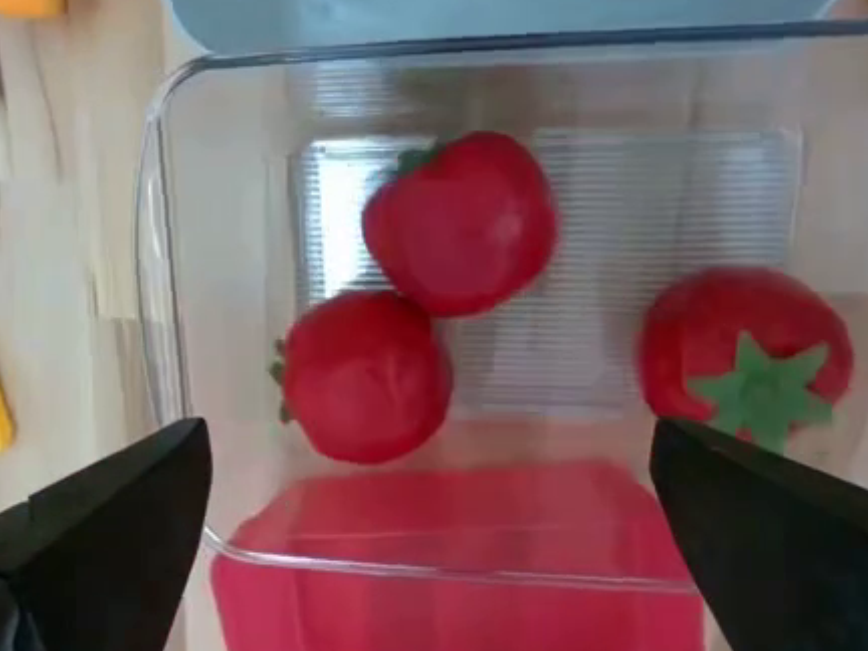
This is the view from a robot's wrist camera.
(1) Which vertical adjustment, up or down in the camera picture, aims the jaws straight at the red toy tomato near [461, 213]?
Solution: up
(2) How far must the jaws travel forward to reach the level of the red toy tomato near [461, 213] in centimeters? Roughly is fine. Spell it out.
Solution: twelve centimetres
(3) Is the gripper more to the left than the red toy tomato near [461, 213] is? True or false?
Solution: true
